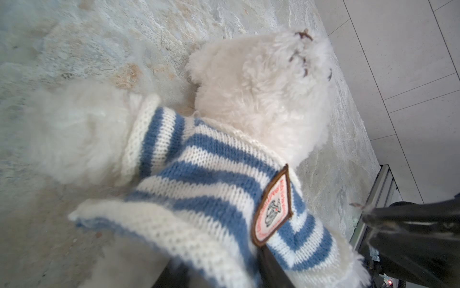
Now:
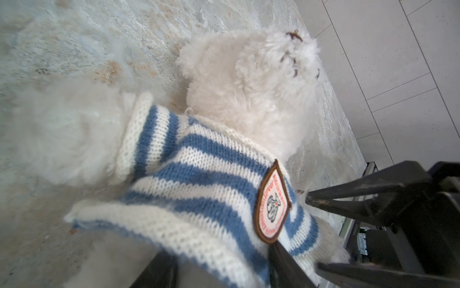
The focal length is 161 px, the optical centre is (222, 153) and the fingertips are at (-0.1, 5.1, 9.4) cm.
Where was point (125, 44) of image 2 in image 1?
[145, 45]
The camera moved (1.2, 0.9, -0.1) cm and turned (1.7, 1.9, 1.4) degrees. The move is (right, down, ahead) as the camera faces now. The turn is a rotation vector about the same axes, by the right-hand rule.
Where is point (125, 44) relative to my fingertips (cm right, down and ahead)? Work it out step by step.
Match in image 1: (145, 45)
Lens distortion: small
Without the rotation = (145, 45) rotated by (-1.7, -1.9, -1.4) degrees = (137, 52)
Parallax in x = 137 − 125 = 12 px
Pixels from centre = 137 − 222 = -85 px
Depth = (focal length × move right − pixels from centre × move ahead) / parallax = (161 × 1.2 − (-85) × (-0.1)) / 12 = (193.2 − 8.5) / 12 = 184.7 / 12 = 15.4 cm
Right of the camera ≈ -9.3 cm
Down from the camera ≈ -9.8 cm
Offset = (right, down, depth) − fingertips = (-9.3, -9.8, 15.4) − (-0.1, 5.1, 9.4) = (-9.2, -14.9, 6.0) cm
Would closing now pinch that exact spot? no
